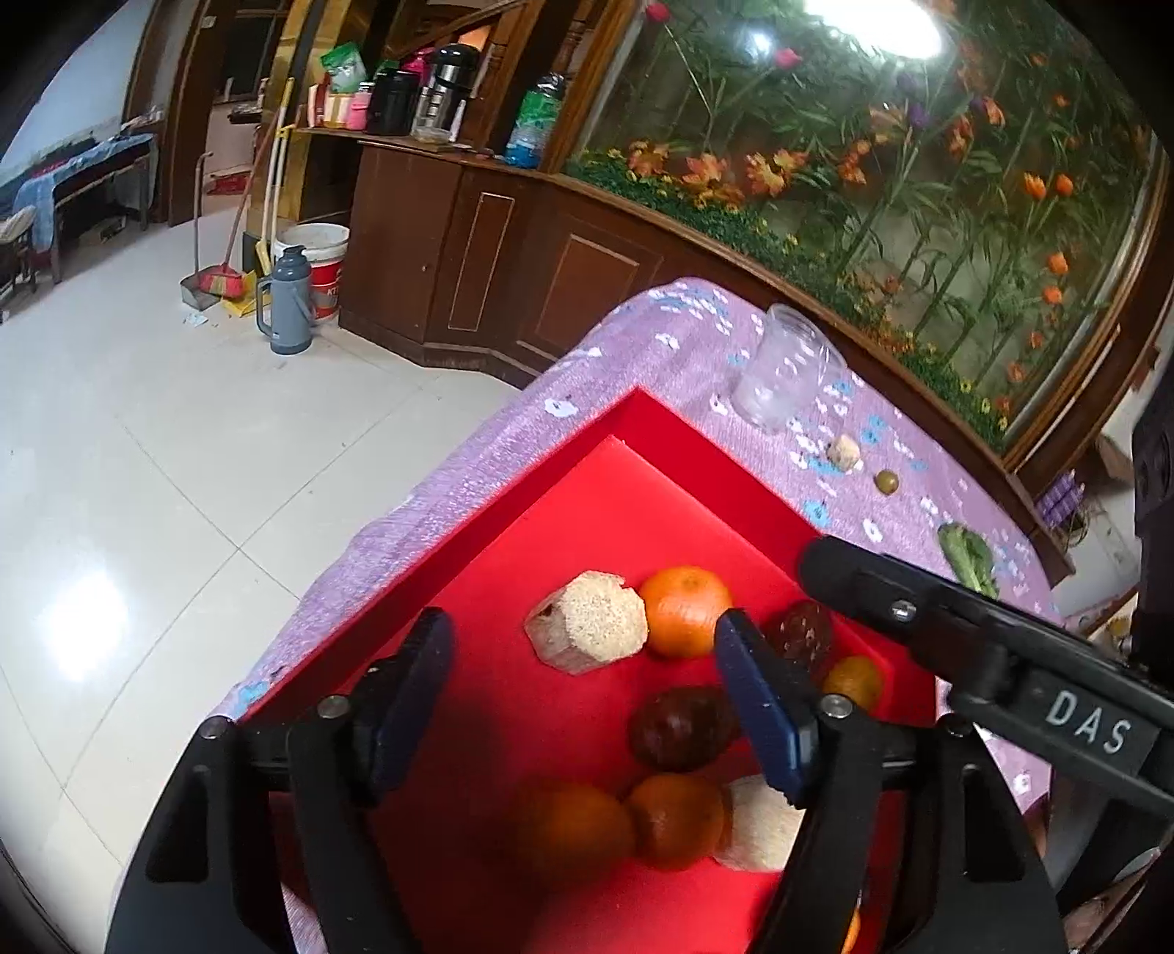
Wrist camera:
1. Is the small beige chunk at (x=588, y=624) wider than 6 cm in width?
nope
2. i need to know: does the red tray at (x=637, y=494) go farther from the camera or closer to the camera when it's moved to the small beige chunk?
closer
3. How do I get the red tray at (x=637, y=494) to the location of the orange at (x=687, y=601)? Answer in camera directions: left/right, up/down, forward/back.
right 1.0 cm; down 3.7 cm; back 6.4 cm
